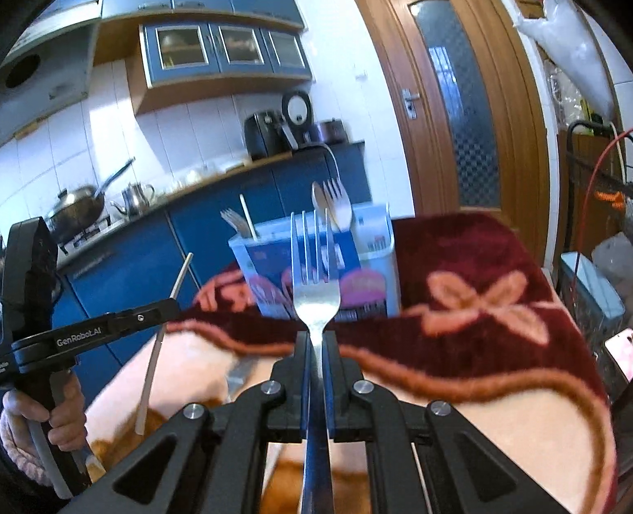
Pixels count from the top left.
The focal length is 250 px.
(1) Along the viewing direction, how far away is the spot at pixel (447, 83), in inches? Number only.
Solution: 38.0
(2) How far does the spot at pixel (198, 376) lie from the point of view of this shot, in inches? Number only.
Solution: 9.5
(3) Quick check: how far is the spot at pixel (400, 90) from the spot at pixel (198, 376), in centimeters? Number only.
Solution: 153.2
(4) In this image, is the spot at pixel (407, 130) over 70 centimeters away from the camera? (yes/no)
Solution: Yes.
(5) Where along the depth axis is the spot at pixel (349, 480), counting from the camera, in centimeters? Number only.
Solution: 11.4
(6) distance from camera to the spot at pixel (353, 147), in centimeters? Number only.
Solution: 142.8
